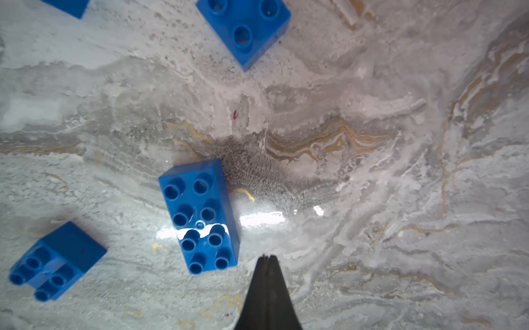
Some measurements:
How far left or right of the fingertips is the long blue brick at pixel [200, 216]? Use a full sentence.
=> Measured sideways from the fingers, the position of the long blue brick at pixel [200, 216] is 3.8 centimeters left.
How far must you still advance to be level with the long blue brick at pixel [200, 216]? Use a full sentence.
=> The forward distance from the fingertips along the tool axis to the long blue brick at pixel [200, 216] is 2.0 centimeters.
